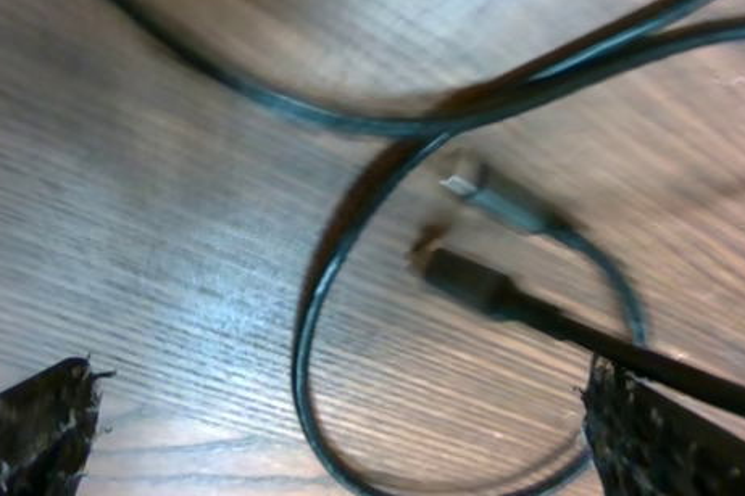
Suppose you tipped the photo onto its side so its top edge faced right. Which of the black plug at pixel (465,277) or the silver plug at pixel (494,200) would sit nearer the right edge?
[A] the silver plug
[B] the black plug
A
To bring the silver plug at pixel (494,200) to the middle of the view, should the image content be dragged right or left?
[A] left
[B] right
A
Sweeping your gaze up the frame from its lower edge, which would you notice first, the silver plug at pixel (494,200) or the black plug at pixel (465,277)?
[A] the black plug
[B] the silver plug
A
